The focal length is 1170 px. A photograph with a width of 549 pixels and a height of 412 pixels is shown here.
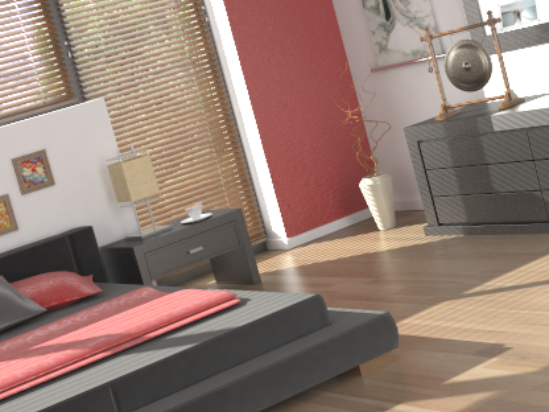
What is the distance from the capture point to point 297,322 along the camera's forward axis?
14.1 ft

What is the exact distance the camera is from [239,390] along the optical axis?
13.0 ft

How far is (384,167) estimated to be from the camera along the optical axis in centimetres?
756

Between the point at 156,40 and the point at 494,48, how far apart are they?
6.38ft

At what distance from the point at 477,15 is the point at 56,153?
241 centimetres

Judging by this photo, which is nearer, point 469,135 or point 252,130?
point 469,135

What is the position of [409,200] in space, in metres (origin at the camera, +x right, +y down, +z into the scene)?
(0.84, -0.04, 7.46)

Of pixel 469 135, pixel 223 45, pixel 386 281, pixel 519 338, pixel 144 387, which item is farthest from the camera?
pixel 223 45

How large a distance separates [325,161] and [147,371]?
3.64m

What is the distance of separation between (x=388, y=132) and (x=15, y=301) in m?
3.00

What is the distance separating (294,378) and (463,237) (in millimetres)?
2378

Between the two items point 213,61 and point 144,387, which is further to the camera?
point 213,61

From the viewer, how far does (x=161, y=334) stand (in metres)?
4.37

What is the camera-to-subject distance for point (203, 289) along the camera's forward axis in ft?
15.7

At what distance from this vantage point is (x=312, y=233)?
731 centimetres

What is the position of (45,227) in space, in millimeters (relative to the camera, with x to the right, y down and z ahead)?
(-1230, 117, 6210)

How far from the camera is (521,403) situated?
3.64m

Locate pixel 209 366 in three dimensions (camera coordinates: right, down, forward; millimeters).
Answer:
(-229, 560, 4088)

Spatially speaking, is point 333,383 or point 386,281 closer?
point 333,383

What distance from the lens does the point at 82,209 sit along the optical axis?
6340 millimetres

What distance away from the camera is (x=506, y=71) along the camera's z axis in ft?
20.1

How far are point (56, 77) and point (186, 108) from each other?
86 centimetres

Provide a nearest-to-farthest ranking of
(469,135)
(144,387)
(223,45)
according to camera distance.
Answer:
(144,387) < (469,135) < (223,45)
